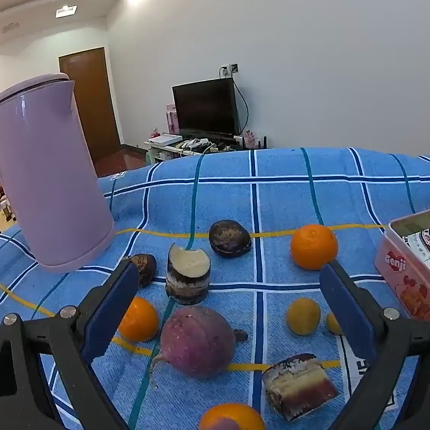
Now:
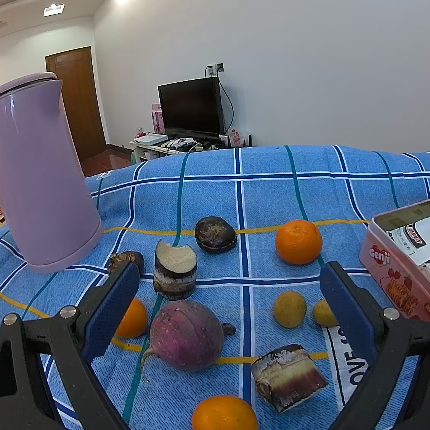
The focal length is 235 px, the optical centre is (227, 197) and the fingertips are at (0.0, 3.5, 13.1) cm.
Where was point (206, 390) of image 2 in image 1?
[215, 396]
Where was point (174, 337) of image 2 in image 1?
[184, 343]
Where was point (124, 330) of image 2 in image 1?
[133, 334]
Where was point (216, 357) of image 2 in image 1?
[227, 364]
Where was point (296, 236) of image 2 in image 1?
[311, 241]
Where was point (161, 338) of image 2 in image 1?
[171, 344]
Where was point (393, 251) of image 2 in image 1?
[409, 257]
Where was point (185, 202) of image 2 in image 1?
[199, 204]
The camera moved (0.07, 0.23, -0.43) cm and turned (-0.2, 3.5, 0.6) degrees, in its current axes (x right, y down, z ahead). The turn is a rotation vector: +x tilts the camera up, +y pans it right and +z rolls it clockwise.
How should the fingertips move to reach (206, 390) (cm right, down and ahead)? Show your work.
Match in image 1: (215, 396)
Lens distortion: too large to triangulate
Estimated depth ≈ 12.0 cm
Right of the camera ≈ -1.5 cm
Down from the camera ≈ 13.2 cm
From the fingertips = (right, down, depth) - fingertips = (-1.5, 13.2, 12.0) - (0.0, 3.5, 13.1) = (-1.5, 9.7, -1.1) cm
Would closing now pinch that exact spot? no
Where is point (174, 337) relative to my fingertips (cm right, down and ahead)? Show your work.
Match in image 1: (184, 343)
Lens distortion: too large to triangulate
Estimated depth ≈ 11.3 cm
Right of the camera ≈ -3.0 cm
Down from the camera ≈ 7.9 cm
From the fingertips = (right, down, depth) - fingertips = (-3.0, 7.9, 11.3) - (0.0, 3.5, 13.1) = (-3.0, 4.4, -1.8) cm
Would closing now pinch that exact spot? no
